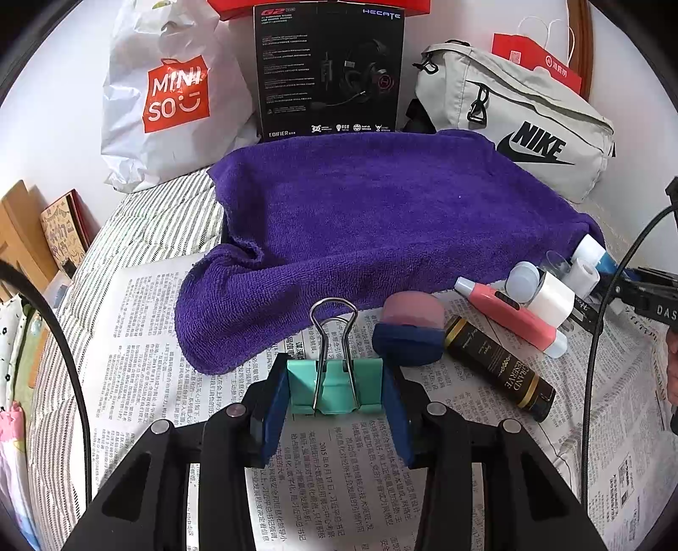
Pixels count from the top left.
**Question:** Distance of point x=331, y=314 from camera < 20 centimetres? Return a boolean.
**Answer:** true

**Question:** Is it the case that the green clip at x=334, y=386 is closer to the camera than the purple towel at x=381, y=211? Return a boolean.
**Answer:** true

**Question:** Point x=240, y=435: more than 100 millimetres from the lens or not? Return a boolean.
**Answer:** false

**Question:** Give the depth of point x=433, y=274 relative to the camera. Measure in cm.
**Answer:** 13.9 centimetres

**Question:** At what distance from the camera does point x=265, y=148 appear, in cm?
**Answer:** 23.8 centimetres

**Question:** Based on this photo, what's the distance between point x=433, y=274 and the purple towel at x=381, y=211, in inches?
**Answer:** 3.5 inches

